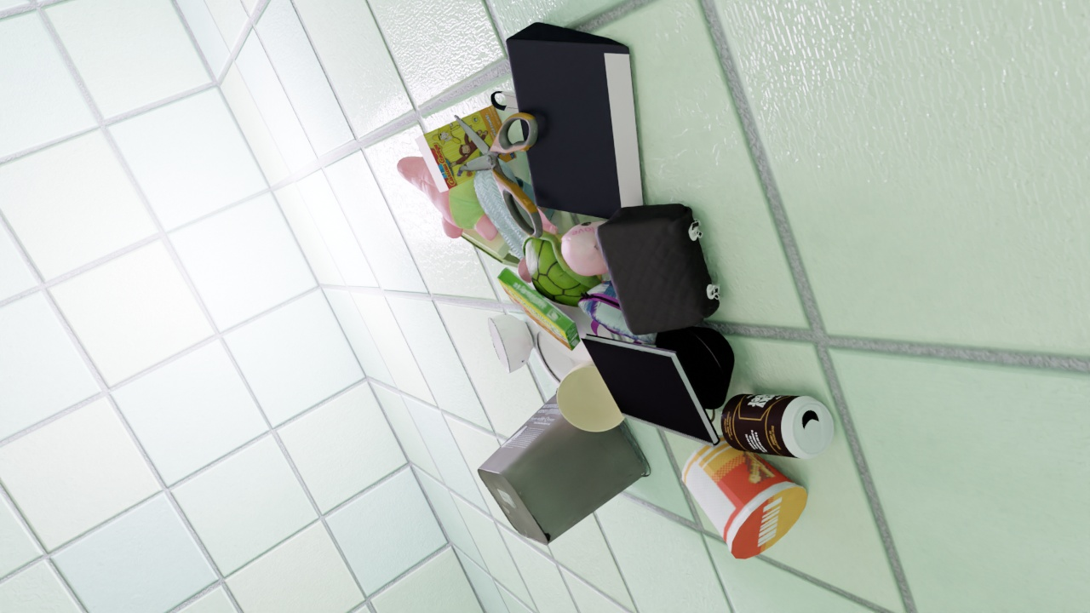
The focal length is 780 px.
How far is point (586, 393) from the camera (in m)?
1.24
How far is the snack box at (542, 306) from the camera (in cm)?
119.4
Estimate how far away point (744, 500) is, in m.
0.97
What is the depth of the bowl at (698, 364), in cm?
100.1
